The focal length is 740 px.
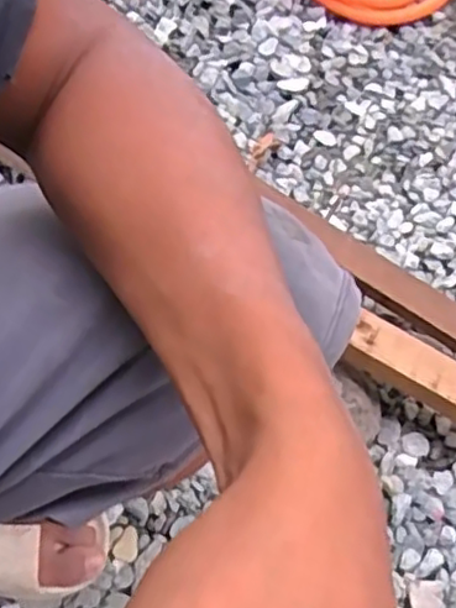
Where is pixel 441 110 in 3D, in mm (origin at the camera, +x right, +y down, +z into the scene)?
(293, -265, 1008)

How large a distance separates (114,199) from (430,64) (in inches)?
36.18

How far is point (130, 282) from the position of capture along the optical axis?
0.256 m

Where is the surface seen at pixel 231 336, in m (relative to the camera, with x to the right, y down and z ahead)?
(0.001, 0.009, 0.209)

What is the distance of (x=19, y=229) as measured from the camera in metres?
0.355

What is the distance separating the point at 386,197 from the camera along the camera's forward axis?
3.090 ft

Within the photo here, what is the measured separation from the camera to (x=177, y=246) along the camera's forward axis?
0.782ft

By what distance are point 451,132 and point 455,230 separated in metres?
0.164

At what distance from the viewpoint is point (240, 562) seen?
149 millimetres

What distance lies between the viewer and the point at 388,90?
1.032m

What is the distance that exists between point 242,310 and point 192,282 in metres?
0.024

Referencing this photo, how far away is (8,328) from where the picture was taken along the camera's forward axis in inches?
12.79

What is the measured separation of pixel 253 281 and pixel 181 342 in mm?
31

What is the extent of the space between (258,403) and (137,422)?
145mm

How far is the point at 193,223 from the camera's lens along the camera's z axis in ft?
0.786

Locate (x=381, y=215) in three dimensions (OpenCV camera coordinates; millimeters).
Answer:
(191, -110, 916)

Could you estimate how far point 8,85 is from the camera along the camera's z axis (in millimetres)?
270
